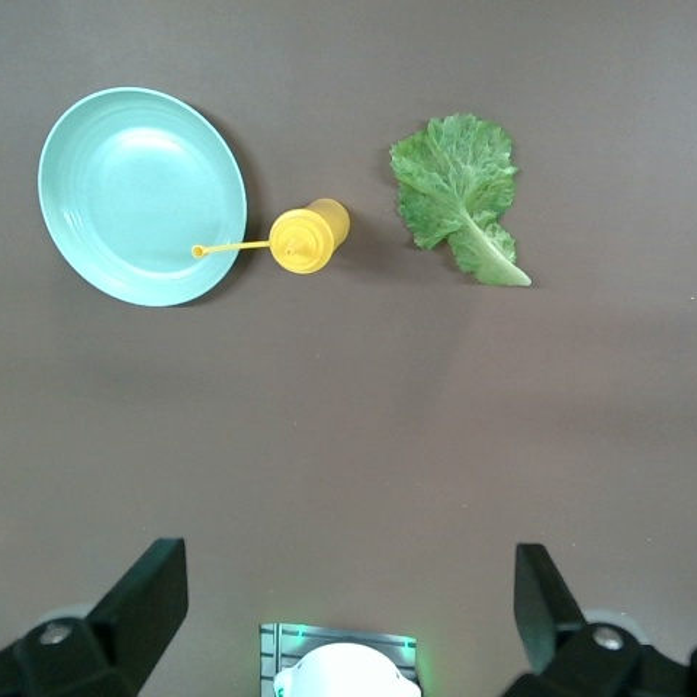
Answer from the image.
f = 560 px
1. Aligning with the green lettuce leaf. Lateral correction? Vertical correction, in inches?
Right 2.8 in / up 7.2 in.
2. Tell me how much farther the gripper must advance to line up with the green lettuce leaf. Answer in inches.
14.5 in.
